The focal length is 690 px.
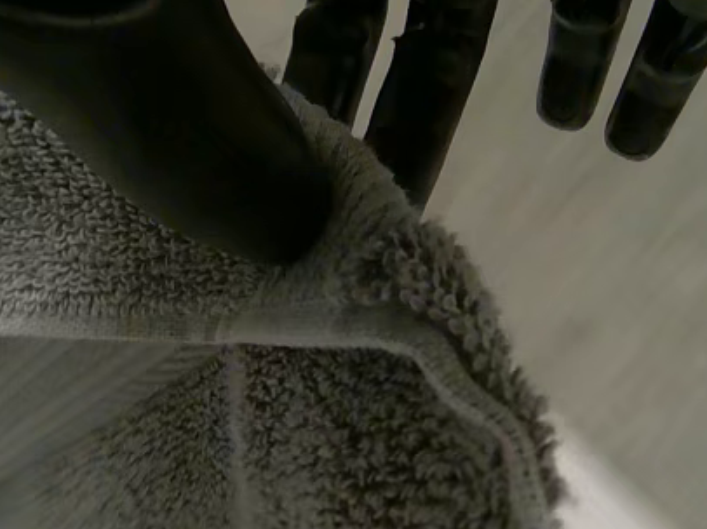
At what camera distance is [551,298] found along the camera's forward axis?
58.1 cm

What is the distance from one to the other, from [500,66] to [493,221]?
0.433 ft

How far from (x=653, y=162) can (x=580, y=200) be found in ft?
0.205

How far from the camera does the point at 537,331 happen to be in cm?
59.0

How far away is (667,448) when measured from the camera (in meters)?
0.533

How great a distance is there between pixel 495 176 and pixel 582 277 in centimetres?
11.6

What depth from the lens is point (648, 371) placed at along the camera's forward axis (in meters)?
0.538

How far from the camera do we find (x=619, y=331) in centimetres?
55.0

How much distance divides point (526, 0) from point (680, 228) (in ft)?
0.741

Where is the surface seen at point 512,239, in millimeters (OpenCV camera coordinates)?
(139, -22, 598)

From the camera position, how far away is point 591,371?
22.23 inches

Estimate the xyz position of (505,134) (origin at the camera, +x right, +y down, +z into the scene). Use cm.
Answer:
(13.1, -11.1, 59.6)

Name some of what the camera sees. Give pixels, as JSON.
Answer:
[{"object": "towel", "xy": [302, 491]}]

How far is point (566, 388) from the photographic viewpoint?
577 millimetres

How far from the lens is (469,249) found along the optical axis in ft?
2.047
